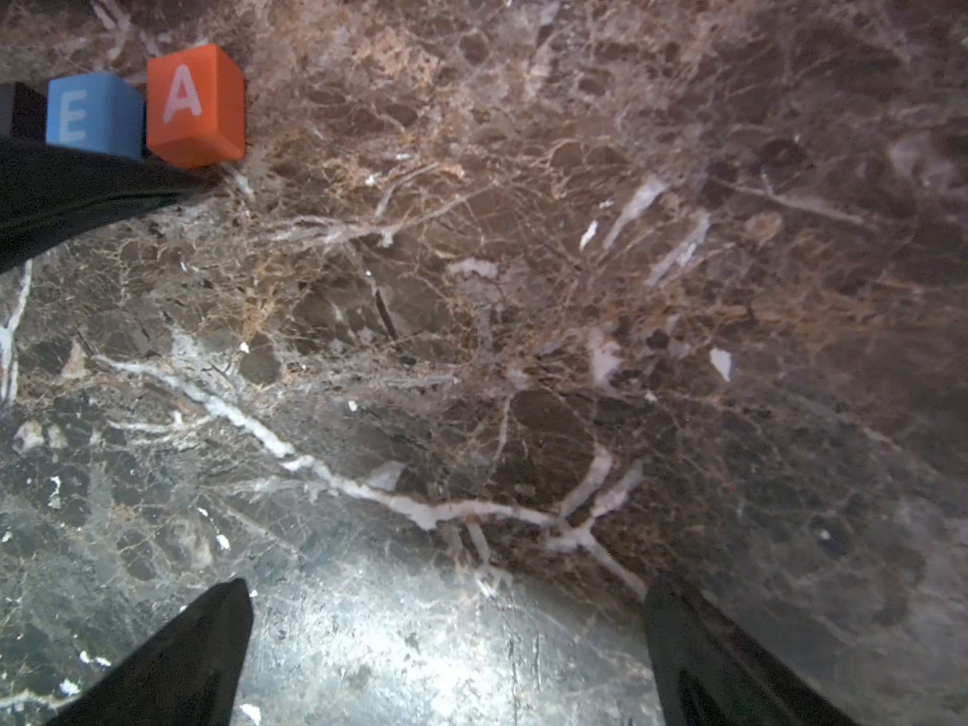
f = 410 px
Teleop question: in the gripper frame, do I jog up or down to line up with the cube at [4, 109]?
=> up
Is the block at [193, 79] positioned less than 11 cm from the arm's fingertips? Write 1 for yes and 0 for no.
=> 0
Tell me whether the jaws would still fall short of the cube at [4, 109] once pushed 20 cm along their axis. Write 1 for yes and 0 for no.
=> 0
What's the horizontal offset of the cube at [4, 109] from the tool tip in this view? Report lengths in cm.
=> left: 17.2
